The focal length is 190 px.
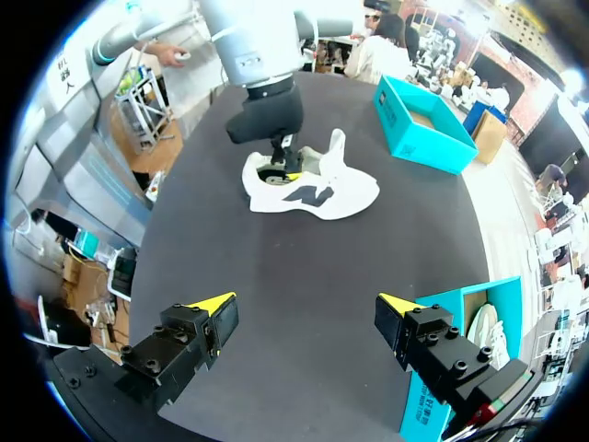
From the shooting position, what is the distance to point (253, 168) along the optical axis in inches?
13.07

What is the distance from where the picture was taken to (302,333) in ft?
1.03

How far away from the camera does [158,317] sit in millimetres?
287

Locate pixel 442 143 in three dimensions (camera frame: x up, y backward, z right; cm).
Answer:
(24.4, -42.9, 39.5)

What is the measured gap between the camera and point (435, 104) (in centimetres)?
59.6

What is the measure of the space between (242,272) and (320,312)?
6.57 inches

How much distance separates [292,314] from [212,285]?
6.47 inches

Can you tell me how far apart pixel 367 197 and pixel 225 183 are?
0.33 meters

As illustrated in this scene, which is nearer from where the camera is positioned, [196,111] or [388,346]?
[388,346]

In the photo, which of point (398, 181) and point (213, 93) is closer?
point (398, 181)

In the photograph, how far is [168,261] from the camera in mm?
340

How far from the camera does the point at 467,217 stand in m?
0.47

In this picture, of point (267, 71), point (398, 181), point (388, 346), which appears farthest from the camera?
point (398, 181)

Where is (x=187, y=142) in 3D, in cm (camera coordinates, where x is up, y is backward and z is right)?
(26.6, -48.6, -38.0)

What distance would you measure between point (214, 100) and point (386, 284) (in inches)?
33.47

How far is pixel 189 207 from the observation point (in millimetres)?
397

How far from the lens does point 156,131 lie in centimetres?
144.5

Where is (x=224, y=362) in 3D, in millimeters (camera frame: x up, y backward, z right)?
(-256, -274, -157)

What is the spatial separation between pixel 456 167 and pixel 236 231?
70.5 centimetres

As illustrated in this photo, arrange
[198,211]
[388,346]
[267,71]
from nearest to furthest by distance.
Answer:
[267,71] < [388,346] < [198,211]

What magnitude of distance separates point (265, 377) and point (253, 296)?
16.1 centimetres

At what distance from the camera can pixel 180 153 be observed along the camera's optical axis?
1.527 ft

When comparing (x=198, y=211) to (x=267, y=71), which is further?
(x=198, y=211)
